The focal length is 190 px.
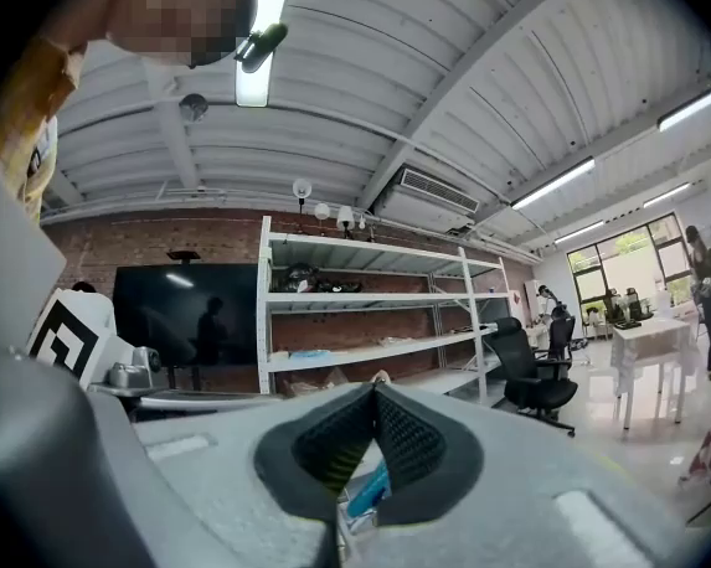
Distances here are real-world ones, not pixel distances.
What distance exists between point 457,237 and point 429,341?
2142 millimetres

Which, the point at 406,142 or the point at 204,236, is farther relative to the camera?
the point at 204,236

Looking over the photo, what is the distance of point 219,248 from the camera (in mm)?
1667

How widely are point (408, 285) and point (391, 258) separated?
2.179 ft

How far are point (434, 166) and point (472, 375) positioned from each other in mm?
2380

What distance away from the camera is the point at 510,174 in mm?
1801

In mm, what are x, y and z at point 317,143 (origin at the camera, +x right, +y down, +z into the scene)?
(-392, -1365, 1581)

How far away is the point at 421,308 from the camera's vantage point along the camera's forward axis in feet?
7.768

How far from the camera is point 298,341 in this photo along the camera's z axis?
1726 millimetres

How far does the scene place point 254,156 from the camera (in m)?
1.616

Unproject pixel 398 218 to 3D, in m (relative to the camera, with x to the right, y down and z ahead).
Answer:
(0.566, -0.870, 2.373)

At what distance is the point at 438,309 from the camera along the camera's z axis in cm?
236.9

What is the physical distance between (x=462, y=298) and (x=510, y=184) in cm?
191.1

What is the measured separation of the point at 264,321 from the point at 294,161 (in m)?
1.665

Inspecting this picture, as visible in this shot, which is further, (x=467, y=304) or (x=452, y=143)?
(x=467, y=304)

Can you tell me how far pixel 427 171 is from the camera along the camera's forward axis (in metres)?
1.969

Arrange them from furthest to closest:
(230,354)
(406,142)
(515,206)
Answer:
(515,206) → (406,142) → (230,354)

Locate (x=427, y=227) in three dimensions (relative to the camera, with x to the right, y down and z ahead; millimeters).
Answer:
(1054, -847, 2593)

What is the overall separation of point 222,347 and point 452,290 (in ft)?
9.342

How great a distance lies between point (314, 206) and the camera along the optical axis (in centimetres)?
207.8

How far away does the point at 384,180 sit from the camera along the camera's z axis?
6.127 ft

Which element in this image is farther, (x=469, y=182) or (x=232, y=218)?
(x=469, y=182)

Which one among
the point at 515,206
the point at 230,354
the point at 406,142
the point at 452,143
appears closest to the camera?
the point at 230,354
